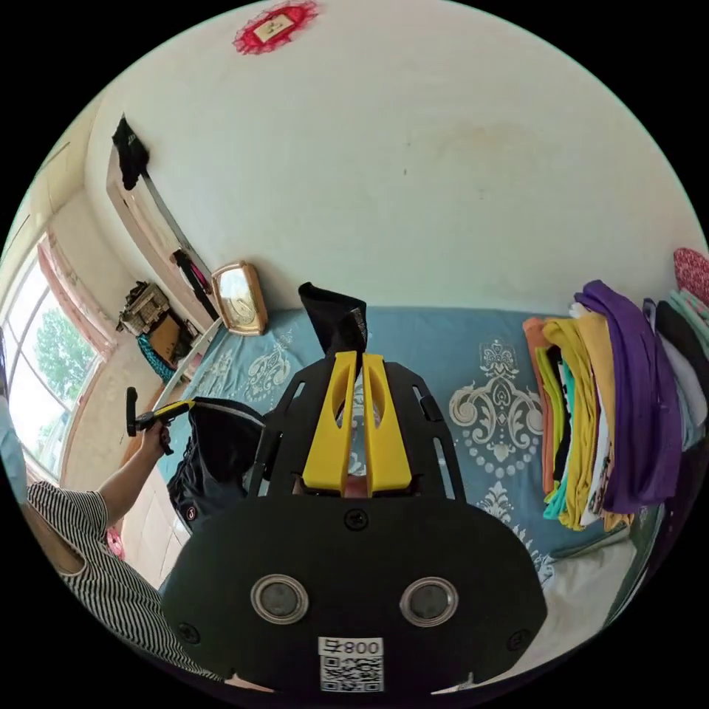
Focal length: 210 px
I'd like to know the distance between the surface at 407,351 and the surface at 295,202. 52.4 cm.
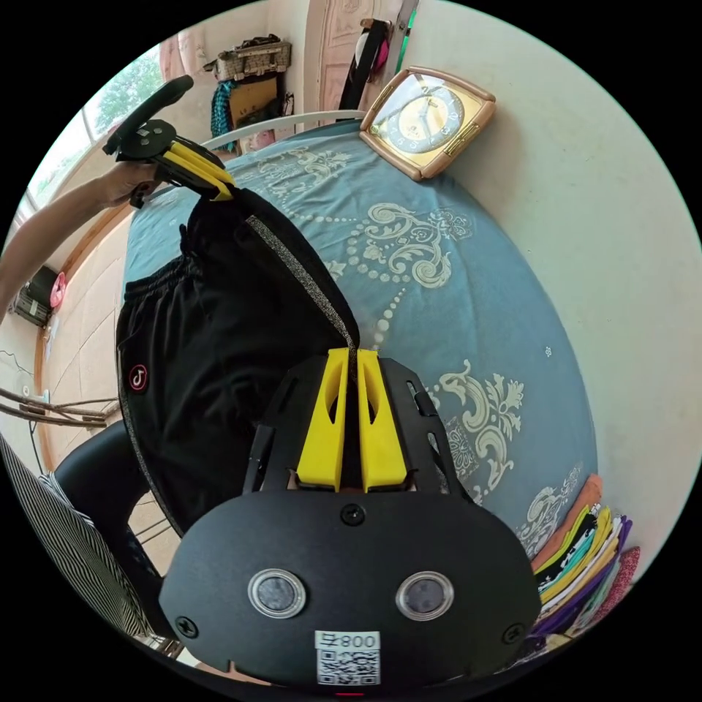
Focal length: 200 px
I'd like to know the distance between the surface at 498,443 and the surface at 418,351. 21.3 cm.
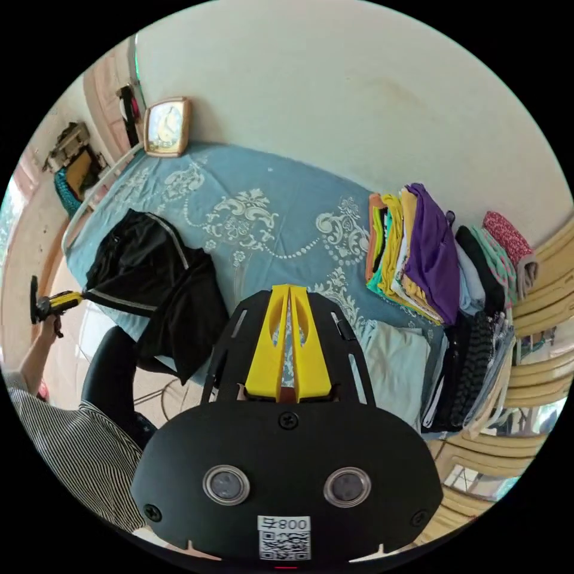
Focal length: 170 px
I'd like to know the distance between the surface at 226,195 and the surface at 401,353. 77.9 cm.
